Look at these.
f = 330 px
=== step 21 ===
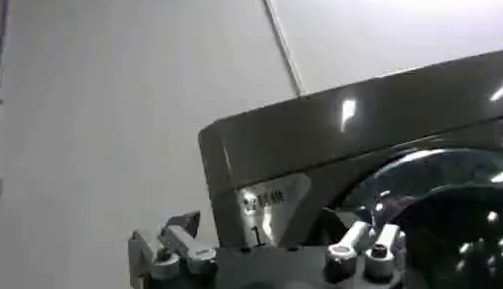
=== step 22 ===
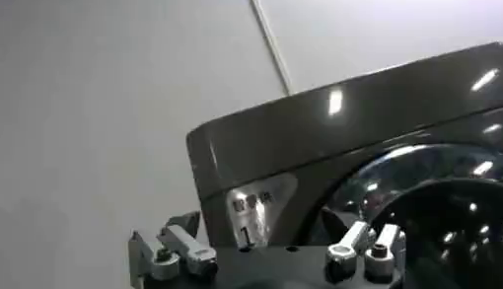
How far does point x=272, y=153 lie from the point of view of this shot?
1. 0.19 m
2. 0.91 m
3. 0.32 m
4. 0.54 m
4.
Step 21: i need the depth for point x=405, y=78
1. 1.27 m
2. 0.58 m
2.
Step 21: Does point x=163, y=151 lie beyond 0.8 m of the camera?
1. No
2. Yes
2.
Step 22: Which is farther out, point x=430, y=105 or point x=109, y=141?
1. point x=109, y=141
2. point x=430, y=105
1.
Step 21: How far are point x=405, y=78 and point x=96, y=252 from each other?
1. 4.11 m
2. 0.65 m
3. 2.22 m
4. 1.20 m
4.
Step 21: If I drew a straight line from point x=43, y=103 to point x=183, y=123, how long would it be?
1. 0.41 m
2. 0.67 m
2.
